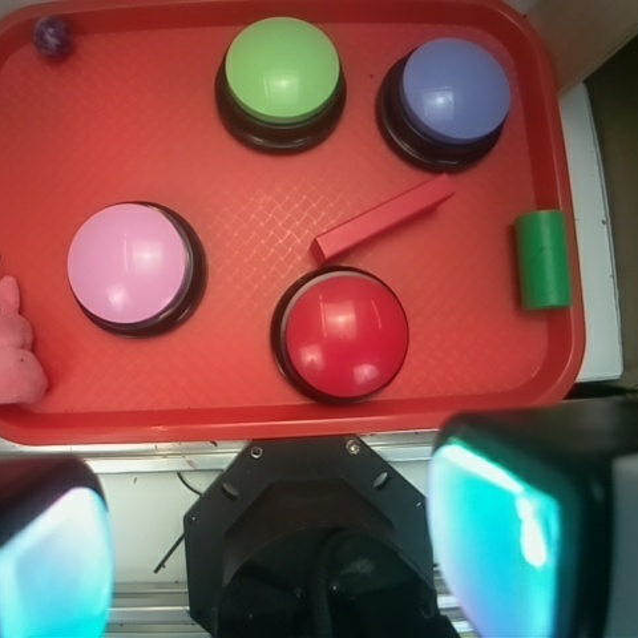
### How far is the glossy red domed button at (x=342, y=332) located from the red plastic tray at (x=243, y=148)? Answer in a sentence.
Going straight from the glossy red domed button at (x=342, y=332) to the red plastic tray at (x=243, y=148) covers 14.4 cm.

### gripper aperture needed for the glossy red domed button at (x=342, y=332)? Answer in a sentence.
The breadth of the glossy red domed button at (x=342, y=332) is about 8.2 cm.

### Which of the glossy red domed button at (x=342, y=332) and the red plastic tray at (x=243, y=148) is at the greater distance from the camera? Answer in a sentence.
Of the glossy red domed button at (x=342, y=332) and the red plastic tray at (x=243, y=148), the more distant from the viewpoint is the red plastic tray.

